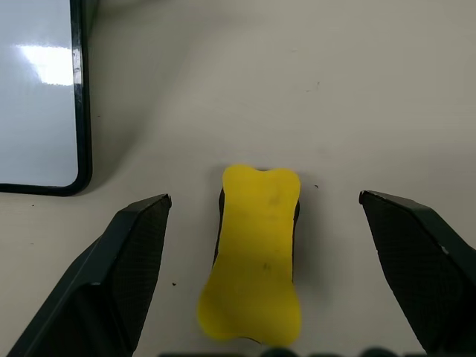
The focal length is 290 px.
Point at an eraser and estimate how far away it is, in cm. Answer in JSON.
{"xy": [258, 249], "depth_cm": 11.6}
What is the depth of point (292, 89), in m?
0.167
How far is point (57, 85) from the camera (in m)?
0.129
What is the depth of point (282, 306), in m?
0.106
